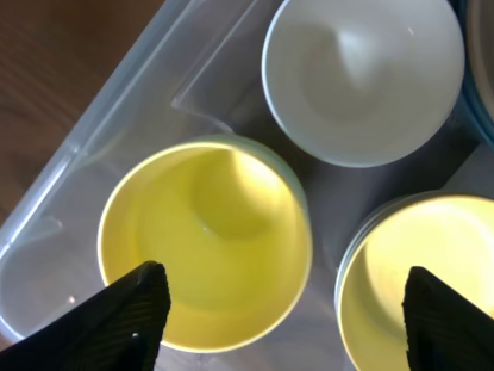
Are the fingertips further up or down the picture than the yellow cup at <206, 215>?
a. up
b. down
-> b. down
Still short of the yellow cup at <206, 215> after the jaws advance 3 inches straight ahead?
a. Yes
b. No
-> a. Yes
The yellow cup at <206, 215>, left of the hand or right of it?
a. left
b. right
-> a. left
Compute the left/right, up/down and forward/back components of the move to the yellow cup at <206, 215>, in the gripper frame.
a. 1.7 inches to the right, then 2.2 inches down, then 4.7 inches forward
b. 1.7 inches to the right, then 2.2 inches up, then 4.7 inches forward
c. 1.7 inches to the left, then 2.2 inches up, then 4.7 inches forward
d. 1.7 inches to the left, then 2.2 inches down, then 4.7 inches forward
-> d. 1.7 inches to the left, then 2.2 inches down, then 4.7 inches forward
